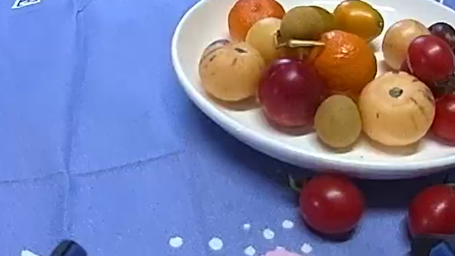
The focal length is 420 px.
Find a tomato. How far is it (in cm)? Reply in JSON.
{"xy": [330, 201], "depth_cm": 19.5}
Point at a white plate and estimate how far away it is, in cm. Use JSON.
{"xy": [202, 26], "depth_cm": 31.4}
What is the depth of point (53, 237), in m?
0.19
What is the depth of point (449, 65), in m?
0.23
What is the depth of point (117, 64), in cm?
31.7
